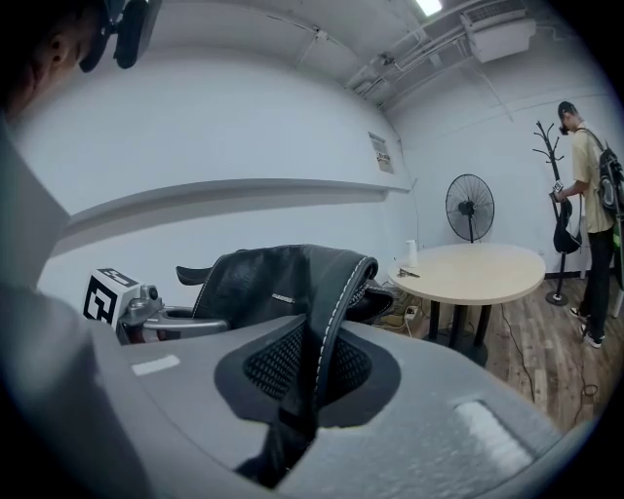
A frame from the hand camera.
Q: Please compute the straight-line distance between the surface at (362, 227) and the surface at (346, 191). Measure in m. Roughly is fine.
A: approximately 0.4 metres
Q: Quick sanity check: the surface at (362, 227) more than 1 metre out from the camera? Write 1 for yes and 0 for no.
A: 1
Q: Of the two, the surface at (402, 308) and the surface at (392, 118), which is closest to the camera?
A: the surface at (402, 308)
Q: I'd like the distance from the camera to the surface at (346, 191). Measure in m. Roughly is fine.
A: approximately 1.4 metres
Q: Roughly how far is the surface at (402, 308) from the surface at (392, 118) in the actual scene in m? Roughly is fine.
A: approximately 2.8 metres
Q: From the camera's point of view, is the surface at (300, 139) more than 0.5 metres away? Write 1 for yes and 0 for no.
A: 1
